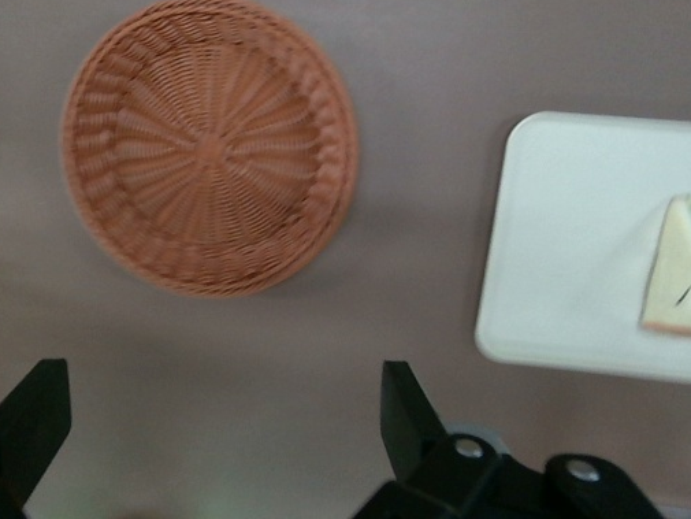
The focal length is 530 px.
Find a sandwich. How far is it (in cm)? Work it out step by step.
Location: (676, 285)
Edges: (671, 200), (671, 333)
Span in pixels = 333 − 200 = 133 px
Actual span ≈ 14.2 cm
Distance = focal length × actual span / span in pixels = 530 × 14.2 / 133 = 56.6 cm
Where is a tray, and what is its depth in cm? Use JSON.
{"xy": [574, 240], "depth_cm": 54.6}
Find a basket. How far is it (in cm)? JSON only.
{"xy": [211, 143], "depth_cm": 55.4}
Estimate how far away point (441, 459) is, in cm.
10.0
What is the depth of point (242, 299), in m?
0.600
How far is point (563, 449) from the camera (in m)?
0.595
